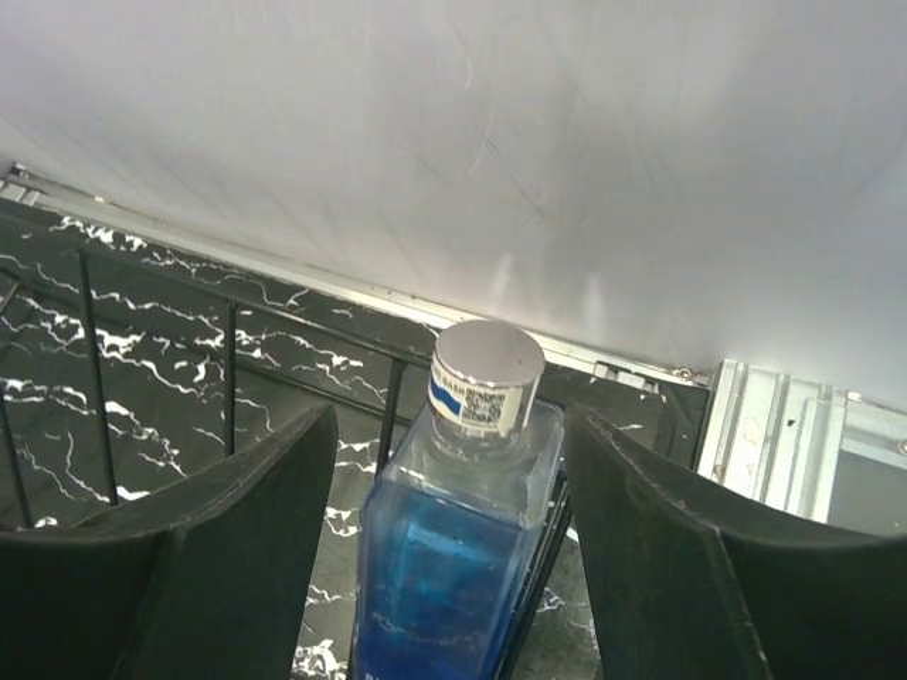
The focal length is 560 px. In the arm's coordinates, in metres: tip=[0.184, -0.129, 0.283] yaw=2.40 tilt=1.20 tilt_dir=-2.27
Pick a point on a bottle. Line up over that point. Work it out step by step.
Bottle: pixel (455, 509)
Where the gripper would land: (458, 437)
Gap right in the picture ≈ -0.002 m
Gap up in the picture ≈ -0.022 m
Picture right, in the arm's axes = (cos(yaw), sin(yaw)) = (cos(2.40), sin(2.40)) = (-0.737, 0.675)
Picture up, in the arm's axes = (-sin(yaw), cos(yaw)) = (-0.675, -0.737)
Move = gap right · picture right + gap up · picture up = -0.002 · (-0.737, 0.675) + (-0.022) · (-0.675, -0.737) = (0.016, 0.015) m
Target = tip + move = (0.184, -0.129) + (0.016, 0.015) = (0.200, -0.114) m
Length of the move = √(0.016² + 0.015²) = 0.022 m
Already lined up (within 0.02 m)? 0.022 ≥ 0.02, so no
